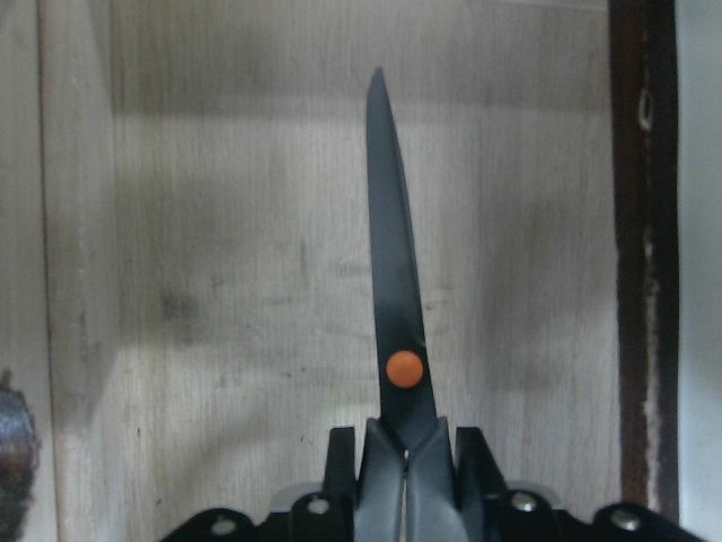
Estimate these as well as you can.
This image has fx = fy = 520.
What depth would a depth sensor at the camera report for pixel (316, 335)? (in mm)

Roughly 201 millimeters.

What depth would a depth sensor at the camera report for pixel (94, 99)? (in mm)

Roughly 163 millimeters.

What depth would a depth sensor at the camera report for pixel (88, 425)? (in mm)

Roughly 153 millimeters.

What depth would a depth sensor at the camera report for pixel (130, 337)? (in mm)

Roughly 188 millimeters.

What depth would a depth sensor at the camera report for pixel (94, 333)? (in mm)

Roughly 157 millimeters.

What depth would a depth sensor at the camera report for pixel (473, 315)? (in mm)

Roughly 214 millimeters.

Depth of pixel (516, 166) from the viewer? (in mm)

Roughly 215 millimeters.

